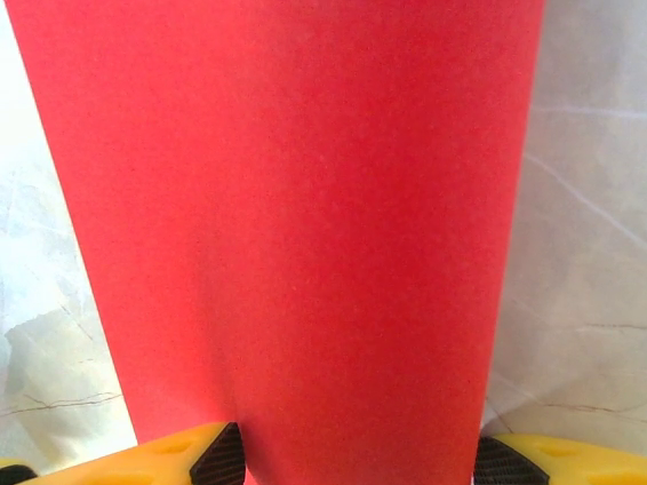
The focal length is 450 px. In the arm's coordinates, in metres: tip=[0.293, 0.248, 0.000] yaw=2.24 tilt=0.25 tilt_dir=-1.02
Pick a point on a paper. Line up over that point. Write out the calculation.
Paper: pixel (309, 227)
Going straight down, the gripper lands at: (367, 444)
Gap right in the picture ≈ -0.008 m
Gap up in the picture ≈ 0.048 m
Picture right, in the arm's axes = (cos(yaw), sin(yaw)) = (cos(2.24), sin(2.24)) = (-0.620, 0.784)
Picture up, in the arm's axes = (-sin(yaw), cos(yaw)) = (-0.784, -0.620)
Move = gap right × picture right + gap up × picture up = -0.008 × (-0.620, 0.784) + 0.048 × (-0.784, -0.620) = (-0.033, -0.036) m
New position = tip + move = (0.293, 0.248) + (-0.033, -0.036) = (0.260, 0.212) m
Distance to move = √((-0.033)² + (-0.036)²) = 0.049 m
Lined up to begin with (within 0.02 m)? 0.049 ≥ 0.02, so no
